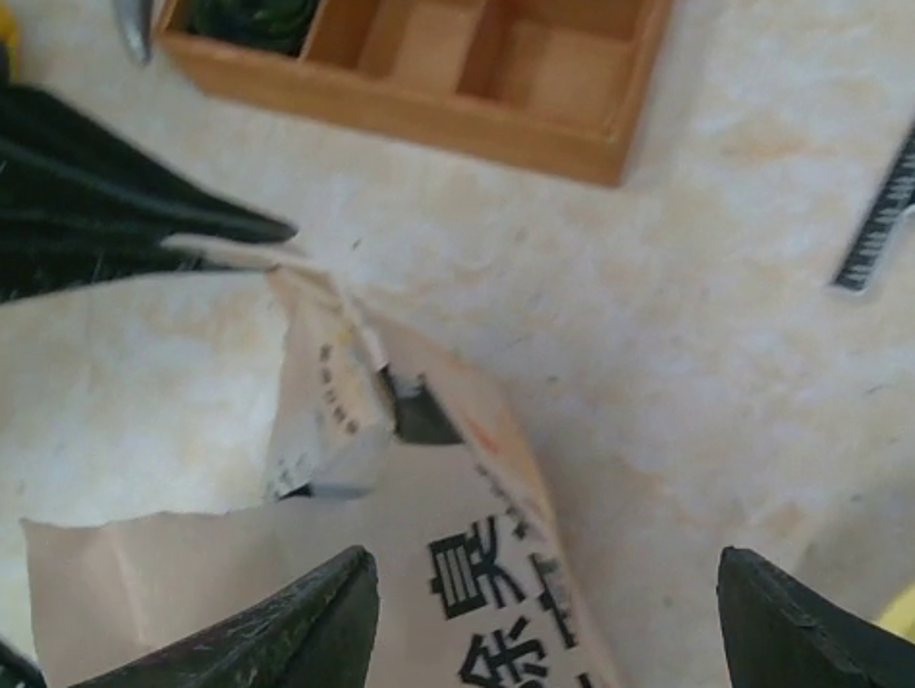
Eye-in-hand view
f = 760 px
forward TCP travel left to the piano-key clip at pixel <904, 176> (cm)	28.5
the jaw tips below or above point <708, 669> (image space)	above
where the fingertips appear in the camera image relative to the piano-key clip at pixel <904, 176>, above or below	below
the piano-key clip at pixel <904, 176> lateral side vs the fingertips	right
